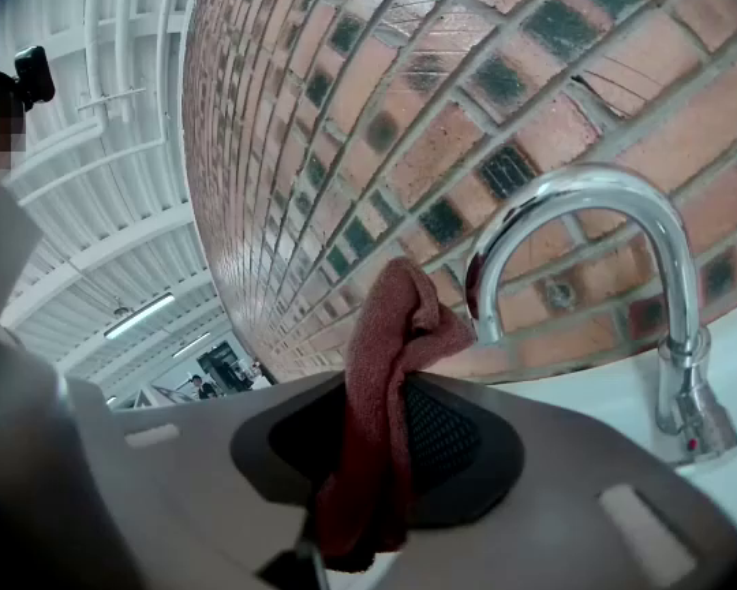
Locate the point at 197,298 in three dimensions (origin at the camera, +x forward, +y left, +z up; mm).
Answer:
(3674, 3554, -153)

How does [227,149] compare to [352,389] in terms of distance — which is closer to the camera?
[352,389]

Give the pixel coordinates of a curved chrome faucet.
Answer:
[591,197]

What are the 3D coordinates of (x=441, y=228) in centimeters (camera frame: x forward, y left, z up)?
(19.9, -7.6, 6.9)

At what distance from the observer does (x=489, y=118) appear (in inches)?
4.47

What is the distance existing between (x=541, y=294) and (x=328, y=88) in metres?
0.34

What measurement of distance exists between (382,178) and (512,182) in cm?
13.6

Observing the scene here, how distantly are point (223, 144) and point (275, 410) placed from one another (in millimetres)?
728

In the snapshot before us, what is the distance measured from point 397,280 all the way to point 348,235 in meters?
0.21

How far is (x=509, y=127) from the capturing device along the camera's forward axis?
4.28 inches

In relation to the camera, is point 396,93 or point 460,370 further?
point 460,370

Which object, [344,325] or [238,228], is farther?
[238,228]

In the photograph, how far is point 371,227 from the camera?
0.26 m

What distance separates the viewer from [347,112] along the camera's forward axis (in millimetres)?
188

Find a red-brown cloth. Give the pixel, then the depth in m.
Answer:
(391, 374), 0.103 m

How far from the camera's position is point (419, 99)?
13.6cm

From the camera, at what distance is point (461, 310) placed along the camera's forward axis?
238 millimetres

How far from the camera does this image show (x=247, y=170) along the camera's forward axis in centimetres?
41.2

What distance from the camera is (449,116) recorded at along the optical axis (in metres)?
0.13
